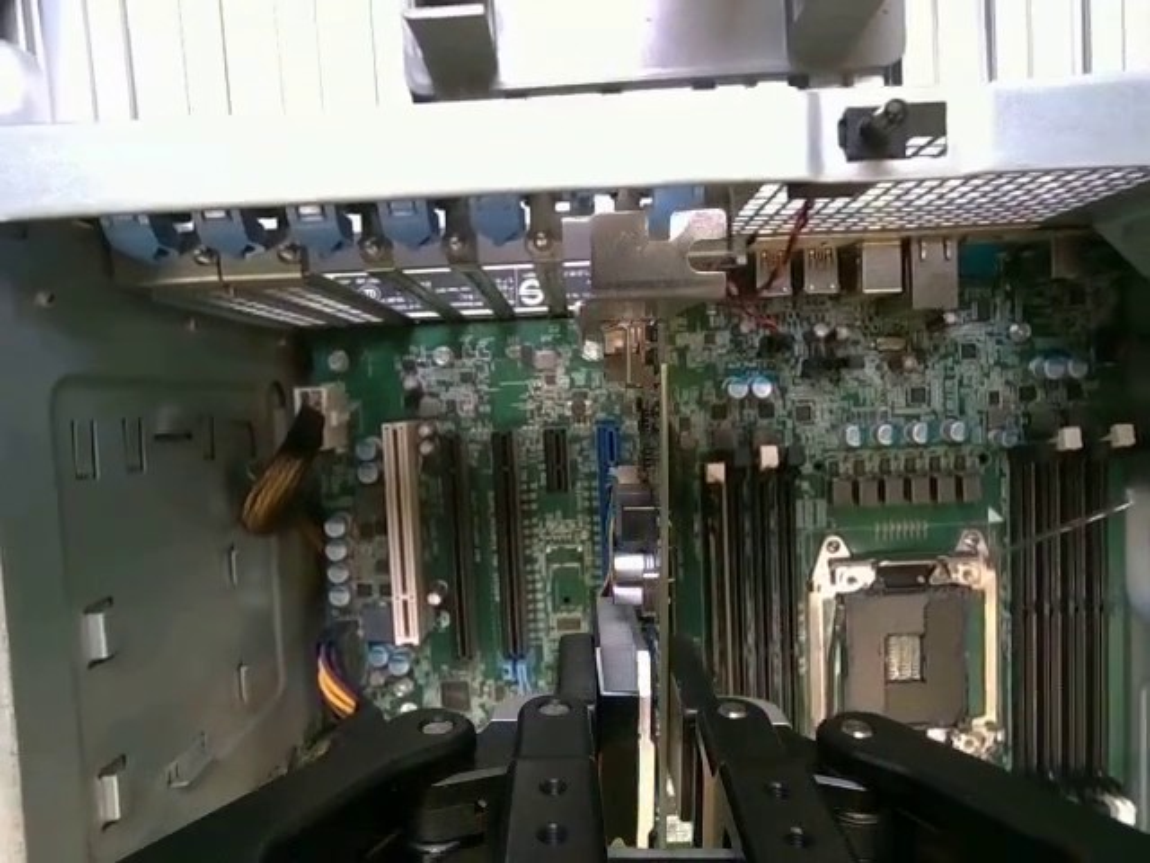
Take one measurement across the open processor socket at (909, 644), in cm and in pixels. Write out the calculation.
Actual span ≈ 7.7 cm
Endpoints: (810, 646), (998, 643)
Span in the image = sqrt((998 - 810)^2 + (646 - 643)^2) = 188 px
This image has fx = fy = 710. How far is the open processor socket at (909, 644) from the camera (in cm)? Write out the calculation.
Distance from the camera = focal length * actual span / span in the image = 710 * 7.7 / 188 = 29.1 cm
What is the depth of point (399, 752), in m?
0.093
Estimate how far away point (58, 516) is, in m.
0.152
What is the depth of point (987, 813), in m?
0.081
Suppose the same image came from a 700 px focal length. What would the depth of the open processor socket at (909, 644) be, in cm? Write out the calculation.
Distance from the camera = focal length * actual span / span in the image = 700 * 7.7 / 188 = 28.7 cm
